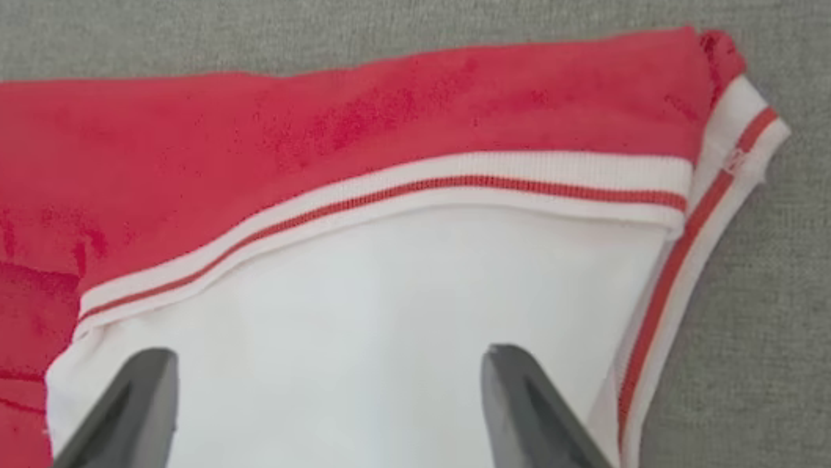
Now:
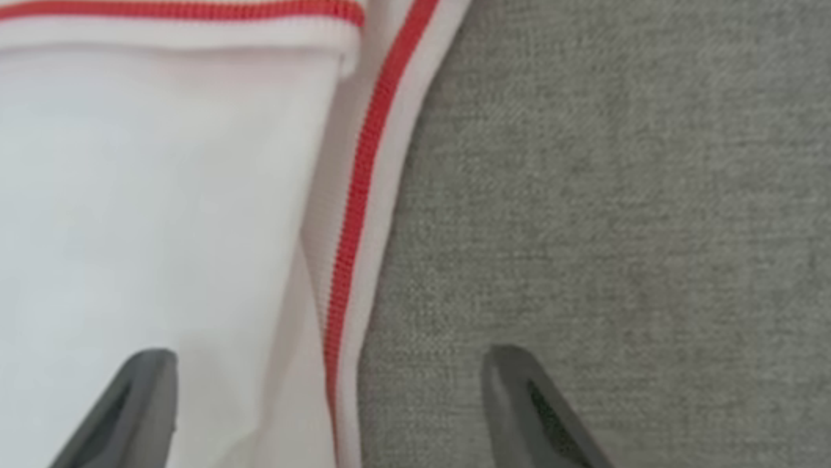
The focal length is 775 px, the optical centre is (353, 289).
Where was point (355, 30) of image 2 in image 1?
[680, 214]
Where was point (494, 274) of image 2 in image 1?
[747, 374]
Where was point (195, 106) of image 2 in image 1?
[559, 244]
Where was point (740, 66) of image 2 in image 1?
out of view
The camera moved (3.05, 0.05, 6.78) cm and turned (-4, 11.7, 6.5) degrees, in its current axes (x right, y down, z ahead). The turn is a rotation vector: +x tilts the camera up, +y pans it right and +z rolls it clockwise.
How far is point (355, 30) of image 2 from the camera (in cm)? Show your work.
Same point in image 1: (680, 214)
Lens distortion: small
Corrected for the turn = (680, 214) rotated by (4, -11.7, -6.5) degrees = (496, 139)
Disparity in x = 496 - 355 = 141 px
Pixels from centre = 496 - 353 = 143 px
Depth = (focal length × move right - pixels from centre × move ahead) / disparity = (775 × 3.05 - 143 × 6.78) / 141 = (2363.75 - 969.54) / 141 = 1394.21 / 141 = 9.9 cm
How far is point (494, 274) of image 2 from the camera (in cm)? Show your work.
Same point in image 1: (747, 374)
Lens distortion: small
Corrected for the turn = (747, 374) rotated by (4, -11.7, -6.5) degrees = (567, 282)
Disparity in x = 567 - 494 = 73 px
Pixels from centre = 567 - 353 = 214 px
Depth = (focal length × move right - pixels from centre × move ahead) / disparity = (775 × 3.05 - 214 × 6.78) / 73 = (2363.75 - 1450.92) / 73 = 912.83 / 73 = 12.5 cm
